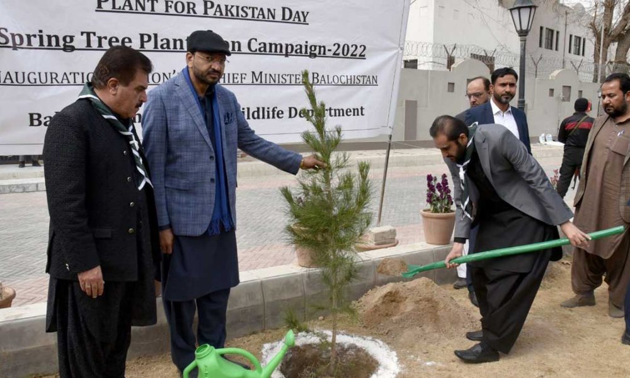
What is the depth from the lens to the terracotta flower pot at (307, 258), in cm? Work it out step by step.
Edge pixels: (296, 259), (316, 259)
Actual size parallel to the image plane ~ 14.5 cm
Size in pixels = 316 - 296 = 20 px
Focal length ~ 520 px
Depth = focal length * actual size / size in pixels = 520 * 14.5 / 20 = 377.0 cm
